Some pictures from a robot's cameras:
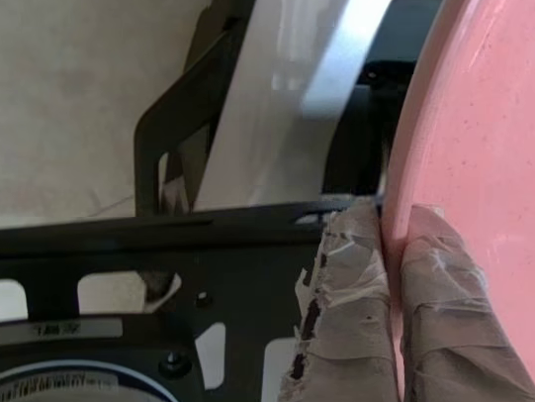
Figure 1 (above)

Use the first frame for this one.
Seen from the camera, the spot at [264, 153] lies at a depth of 495 millimeters.
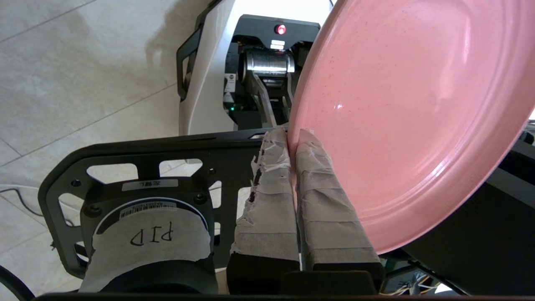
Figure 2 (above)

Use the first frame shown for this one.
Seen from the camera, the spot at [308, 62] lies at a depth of 469 millimeters.
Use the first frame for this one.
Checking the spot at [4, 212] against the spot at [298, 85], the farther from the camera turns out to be the spot at [4, 212].
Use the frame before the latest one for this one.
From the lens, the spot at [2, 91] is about 678 millimeters away.
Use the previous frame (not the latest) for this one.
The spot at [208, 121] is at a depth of 494 millimeters.
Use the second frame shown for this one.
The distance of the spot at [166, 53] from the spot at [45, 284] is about 1229 millimeters.
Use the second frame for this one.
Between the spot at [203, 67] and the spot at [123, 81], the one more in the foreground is the spot at [203, 67].
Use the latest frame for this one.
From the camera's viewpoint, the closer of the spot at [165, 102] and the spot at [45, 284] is the spot at [165, 102].
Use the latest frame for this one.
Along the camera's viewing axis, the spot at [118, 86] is 941 millimeters out.
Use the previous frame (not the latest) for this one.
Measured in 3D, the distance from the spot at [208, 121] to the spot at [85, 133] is 269 millimeters.
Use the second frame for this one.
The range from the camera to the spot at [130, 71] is 933 millimeters.
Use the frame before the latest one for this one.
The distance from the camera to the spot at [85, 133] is 717 millimeters.
